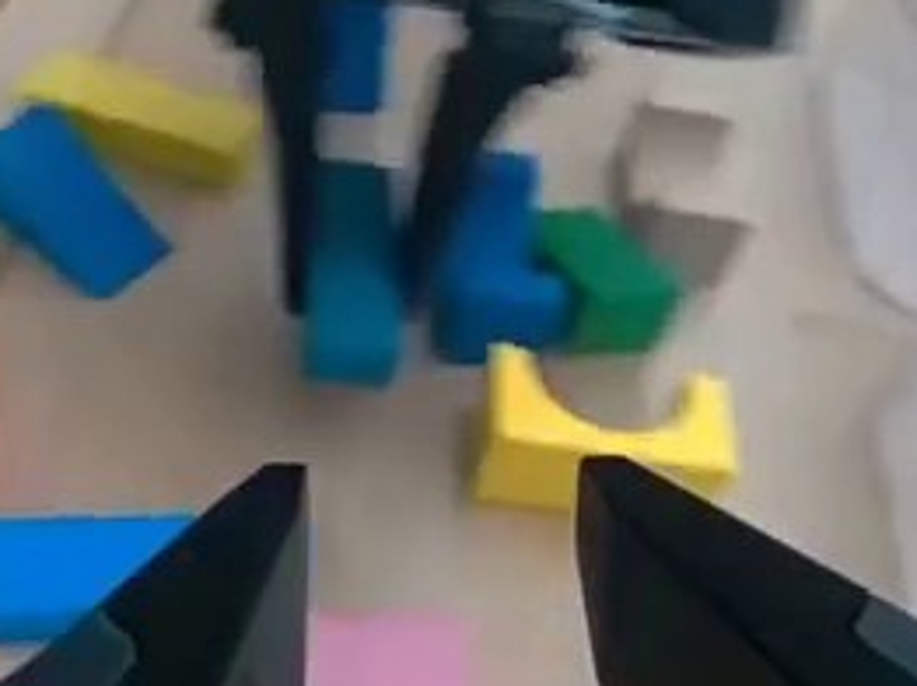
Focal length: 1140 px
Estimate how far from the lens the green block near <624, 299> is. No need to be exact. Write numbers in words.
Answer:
Three hundred seventeen millimetres.
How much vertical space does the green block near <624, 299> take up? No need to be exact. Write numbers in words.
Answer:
Twenty-three millimetres.
